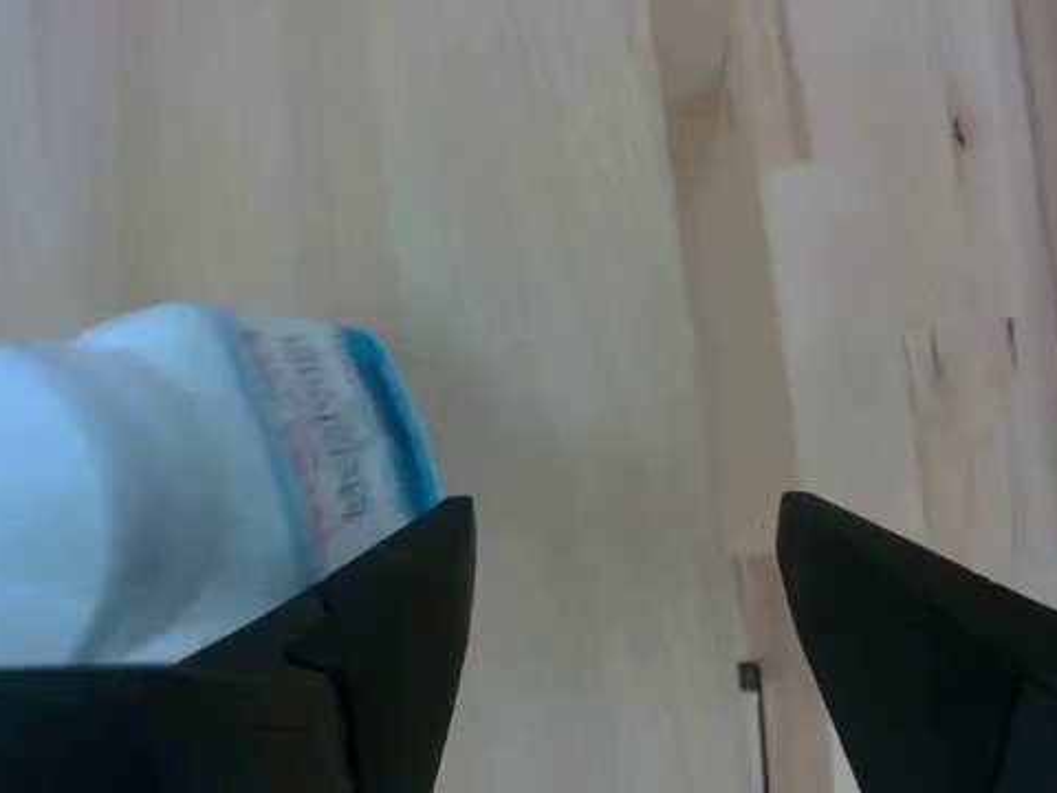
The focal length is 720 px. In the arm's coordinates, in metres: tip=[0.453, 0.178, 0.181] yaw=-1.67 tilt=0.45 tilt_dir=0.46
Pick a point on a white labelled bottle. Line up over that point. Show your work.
White labelled bottle: at (137, 485)
Where the gripper would land: (654, 504)
Error right in the image ≈ -0.045 m
Error up in the image ≈ 0.010 m
Image right, in the arm's axes = (cos(yaw), sin(yaw)) = (cos(-1.67), sin(-1.67)) = (-0.099, -0.995)
Image up, in the arm's axes = (-sin(yaw), cos(yaw)) = (0.995, -0.099)
Move = error right × image right + error up × image up = -0.045 × (-0.099, -0.995) + 0.010 × (0.995, -0.099) = (0.014, 0.044) m
Target = tip + move = (0.453, 0.178) + (0.014, 0.044) = (0.467, 0.222) m
Length of the move = √(0.014² + 0.044²) = 0.046 m
Lined up already (within 0.02 m)? 0.046 ≥ 0.02, so no
